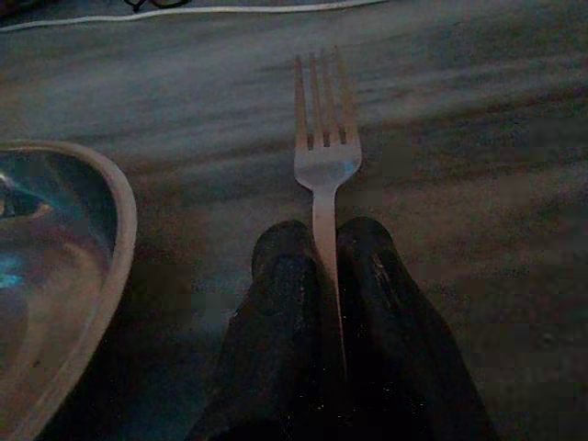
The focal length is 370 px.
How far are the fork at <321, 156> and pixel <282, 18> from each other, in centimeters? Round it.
Approximately 15 cm

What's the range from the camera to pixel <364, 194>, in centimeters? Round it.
Approximately 12 cm

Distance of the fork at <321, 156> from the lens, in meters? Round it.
Approximately 0.13 m

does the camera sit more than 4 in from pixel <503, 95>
Yes

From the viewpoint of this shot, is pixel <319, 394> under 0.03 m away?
No

